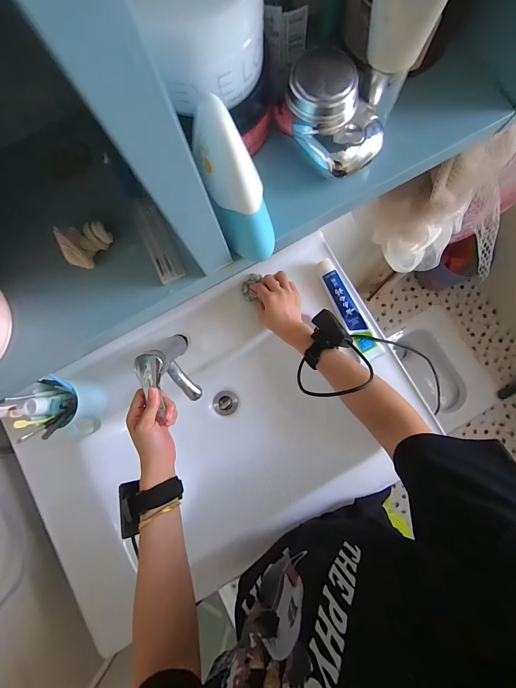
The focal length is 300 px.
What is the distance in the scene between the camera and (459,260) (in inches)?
47.55

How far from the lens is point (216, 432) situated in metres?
0.72

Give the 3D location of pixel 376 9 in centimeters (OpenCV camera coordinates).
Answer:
(5.3, -15.0, 13.0)

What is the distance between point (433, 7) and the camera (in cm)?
12.6

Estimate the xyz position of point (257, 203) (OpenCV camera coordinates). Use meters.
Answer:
(0.000, -0.064, 0.137)

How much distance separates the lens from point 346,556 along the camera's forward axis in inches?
11.23

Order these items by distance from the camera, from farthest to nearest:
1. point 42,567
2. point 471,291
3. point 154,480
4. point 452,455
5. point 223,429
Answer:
point 471,291
point 223,429
point 42,567
point 154,480
point 452,455

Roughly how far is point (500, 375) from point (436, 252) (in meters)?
1.26

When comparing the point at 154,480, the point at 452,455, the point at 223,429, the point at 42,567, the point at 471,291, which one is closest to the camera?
the point at 452,455

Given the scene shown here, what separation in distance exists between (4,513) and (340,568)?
626 millimetres

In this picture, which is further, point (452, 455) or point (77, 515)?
point (77, 515)

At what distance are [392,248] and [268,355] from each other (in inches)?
16.42

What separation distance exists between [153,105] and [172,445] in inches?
17.69

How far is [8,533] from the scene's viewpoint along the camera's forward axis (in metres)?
0.56

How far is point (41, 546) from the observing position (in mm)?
543

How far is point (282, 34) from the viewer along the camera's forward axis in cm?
16.0

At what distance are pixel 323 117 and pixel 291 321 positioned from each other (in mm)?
376

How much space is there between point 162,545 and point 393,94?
0.50 metres

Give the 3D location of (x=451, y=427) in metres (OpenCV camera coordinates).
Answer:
(0.867, 0.374, 1.324)

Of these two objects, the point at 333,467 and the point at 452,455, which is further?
the point at 333,467

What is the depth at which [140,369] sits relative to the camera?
18.09 inches

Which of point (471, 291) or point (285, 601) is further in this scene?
point (471, 291)

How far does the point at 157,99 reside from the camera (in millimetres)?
76
